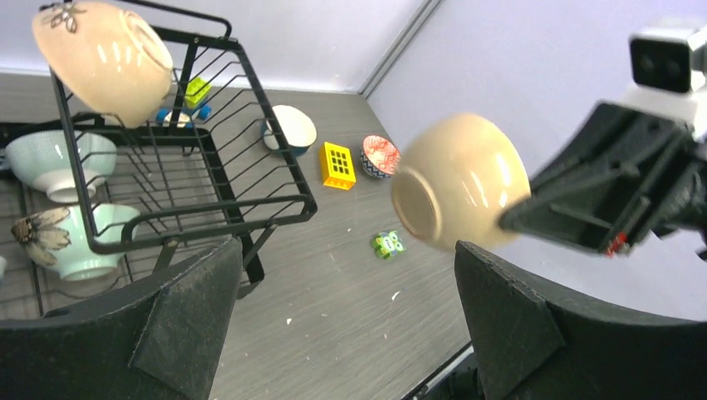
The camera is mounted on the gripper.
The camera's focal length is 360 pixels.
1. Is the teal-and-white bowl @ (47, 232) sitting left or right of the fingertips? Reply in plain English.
With respect to the fingers, the teal-and-white bowl @ (47, 232) is located on the left.
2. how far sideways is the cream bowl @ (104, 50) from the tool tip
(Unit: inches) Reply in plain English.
Centering the tool tip on the cream bowl @ (104, 50) calls for a sideways translation of 8.0 inches left.
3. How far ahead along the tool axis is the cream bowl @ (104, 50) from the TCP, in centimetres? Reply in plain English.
The fingertips would draw even with the cream bowl @ (104, 50) after a forward move of 20.2 centimetres.
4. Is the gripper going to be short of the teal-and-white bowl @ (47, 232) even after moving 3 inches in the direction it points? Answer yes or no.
yes
